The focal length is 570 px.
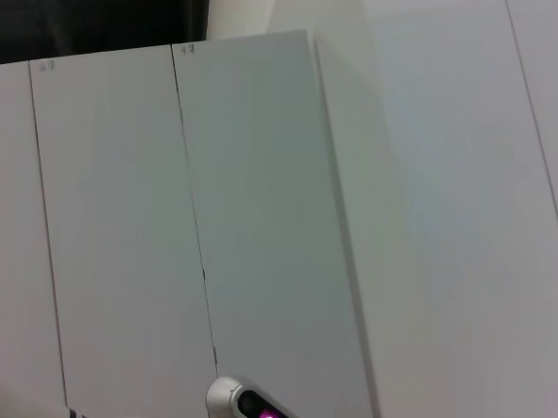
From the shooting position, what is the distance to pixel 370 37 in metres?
1.052

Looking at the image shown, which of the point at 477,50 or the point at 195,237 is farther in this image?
the point at 195,237

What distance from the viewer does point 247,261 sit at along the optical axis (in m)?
1.435

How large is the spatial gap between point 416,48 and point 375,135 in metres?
0.294

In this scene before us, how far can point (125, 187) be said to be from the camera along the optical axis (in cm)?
146.3

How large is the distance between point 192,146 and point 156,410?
661mm

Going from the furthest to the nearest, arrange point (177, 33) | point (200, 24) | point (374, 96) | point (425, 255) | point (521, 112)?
point (177, 33) > point (200, 24) > point (374, 96) > point (425, 255) > point (521, 112)

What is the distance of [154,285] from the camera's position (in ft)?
4.683

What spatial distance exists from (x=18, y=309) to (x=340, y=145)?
0.889 m

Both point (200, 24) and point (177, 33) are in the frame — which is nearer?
point (200, 24)

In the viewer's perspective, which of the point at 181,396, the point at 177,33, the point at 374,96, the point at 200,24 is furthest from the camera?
the point at 177,33

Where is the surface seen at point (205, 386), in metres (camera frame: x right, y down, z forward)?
(-0.179, 0.431, 1.391)

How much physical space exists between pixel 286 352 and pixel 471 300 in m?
0.653

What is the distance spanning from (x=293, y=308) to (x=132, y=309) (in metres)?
0.397

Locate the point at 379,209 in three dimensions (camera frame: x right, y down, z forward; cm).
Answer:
(21.2, 0.2, 120.7)

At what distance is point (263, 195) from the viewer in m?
1.460

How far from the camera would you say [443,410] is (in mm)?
1000

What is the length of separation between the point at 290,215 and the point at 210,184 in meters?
0.221

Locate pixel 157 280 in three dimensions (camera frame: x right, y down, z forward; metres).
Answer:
(-0.304, 0.179, 1.429)

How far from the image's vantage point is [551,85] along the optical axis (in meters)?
0.637

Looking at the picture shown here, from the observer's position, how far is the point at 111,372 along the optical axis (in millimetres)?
1400

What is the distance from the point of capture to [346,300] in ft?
4.657

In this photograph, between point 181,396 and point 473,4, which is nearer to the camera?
point 473,4
